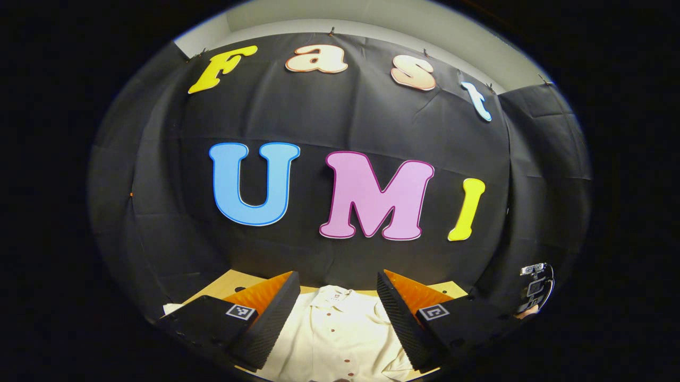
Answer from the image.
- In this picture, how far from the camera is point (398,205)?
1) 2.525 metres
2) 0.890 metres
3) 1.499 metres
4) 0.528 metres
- 4) 0.528 metres
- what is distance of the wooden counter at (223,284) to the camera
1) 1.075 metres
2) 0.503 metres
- 2) 0.503 metres
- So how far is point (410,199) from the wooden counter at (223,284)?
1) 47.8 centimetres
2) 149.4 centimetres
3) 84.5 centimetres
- 3) 84.5 centimetres
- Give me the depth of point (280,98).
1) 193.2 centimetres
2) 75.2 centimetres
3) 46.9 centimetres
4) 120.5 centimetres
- 3) 46.9 centimetres
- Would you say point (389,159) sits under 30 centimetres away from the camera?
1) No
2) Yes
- 1) No
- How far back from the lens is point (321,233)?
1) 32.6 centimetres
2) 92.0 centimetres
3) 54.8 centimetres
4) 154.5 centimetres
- 3) 54.8 centimetres
